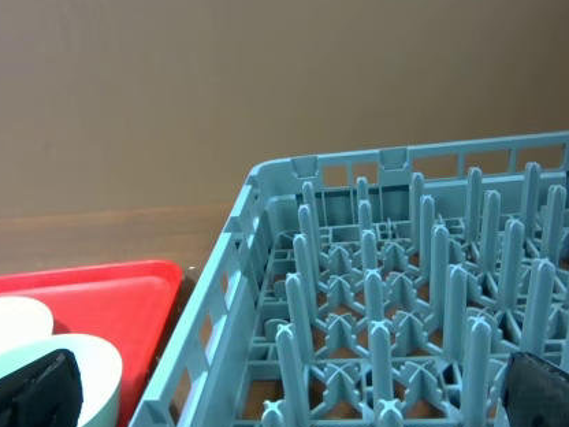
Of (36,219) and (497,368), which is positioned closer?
(497,368)

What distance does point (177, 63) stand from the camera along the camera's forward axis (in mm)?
577

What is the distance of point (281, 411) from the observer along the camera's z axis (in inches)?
8.09

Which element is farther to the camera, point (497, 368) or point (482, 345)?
point (497, 368)

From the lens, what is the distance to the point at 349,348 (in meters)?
0.342

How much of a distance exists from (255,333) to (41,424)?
291 mm

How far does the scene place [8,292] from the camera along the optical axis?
50.5cm

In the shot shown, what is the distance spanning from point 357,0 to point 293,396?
0.447 metres

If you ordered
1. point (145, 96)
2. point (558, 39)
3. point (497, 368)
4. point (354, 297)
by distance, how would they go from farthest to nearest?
point (145, 96)
point (558, 39)
point (354, 297)
point (497, 368)

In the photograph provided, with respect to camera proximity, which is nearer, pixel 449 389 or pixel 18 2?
pixel 449 389

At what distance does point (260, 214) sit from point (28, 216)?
0.464 meters

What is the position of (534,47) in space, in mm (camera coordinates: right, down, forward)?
(298, -198, 518)

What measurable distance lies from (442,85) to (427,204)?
0.246m

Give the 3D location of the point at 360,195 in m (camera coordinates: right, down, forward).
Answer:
(0.081, -0.020, 0.474)

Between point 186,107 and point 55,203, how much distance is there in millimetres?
275

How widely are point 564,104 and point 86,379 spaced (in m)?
0.595

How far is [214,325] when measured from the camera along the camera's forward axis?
0.996 feet

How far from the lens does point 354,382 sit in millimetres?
308

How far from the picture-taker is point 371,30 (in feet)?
1.742

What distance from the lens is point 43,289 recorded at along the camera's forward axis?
50.0 centimetres

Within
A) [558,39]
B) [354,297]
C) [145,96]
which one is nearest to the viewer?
[354,297]

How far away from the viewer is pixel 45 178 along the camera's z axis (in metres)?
0.677

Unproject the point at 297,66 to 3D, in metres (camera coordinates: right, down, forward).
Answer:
(0.017, -0.186, 0.560)
